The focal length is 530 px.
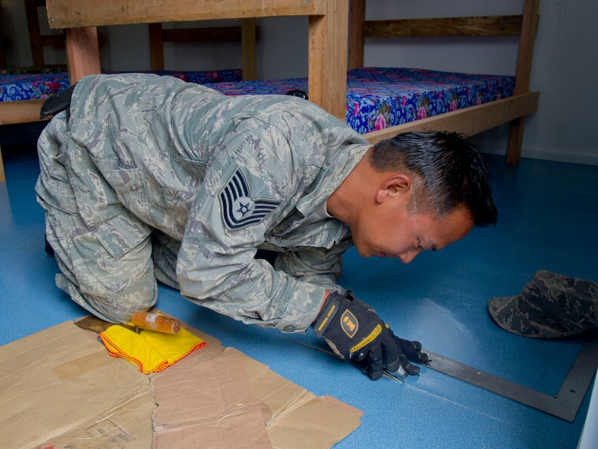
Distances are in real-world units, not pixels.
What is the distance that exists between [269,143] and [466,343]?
0.71 m

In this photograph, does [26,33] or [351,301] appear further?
[26,33]

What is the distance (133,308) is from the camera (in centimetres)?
136

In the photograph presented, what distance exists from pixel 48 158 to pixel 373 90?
1.27 meters

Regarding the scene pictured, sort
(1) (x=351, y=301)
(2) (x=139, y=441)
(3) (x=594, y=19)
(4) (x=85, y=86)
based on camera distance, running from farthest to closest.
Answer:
(3) (x=594, y=19) → (4) (x=85, y=86) → (1) (x=351, y=301) → (2) (x=139, y=441)

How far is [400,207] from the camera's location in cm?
104

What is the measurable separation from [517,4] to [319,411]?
2996 millimetres

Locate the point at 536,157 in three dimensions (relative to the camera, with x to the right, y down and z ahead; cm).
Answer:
(152, -43, 341)

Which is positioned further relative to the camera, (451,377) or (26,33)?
(26,33)

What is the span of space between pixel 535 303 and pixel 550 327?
7cm

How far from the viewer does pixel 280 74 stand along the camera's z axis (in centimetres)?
427

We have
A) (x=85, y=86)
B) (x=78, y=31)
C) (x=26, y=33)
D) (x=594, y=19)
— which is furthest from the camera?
(x=26, y=33)

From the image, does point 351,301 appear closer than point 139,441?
No

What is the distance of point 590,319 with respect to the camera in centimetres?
128

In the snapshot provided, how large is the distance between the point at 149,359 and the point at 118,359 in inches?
3.2

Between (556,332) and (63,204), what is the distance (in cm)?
131

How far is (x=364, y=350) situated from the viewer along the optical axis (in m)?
1.11

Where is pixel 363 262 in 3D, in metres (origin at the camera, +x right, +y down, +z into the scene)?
(0.22, 0.13, 1.80)

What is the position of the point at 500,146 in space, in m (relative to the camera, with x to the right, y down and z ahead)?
(1.35, -0.53, 3.58)

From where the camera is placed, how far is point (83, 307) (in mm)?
1431

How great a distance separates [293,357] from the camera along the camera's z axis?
4.05 feet

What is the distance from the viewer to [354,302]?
1.15m

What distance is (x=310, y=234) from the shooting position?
1.27 metres
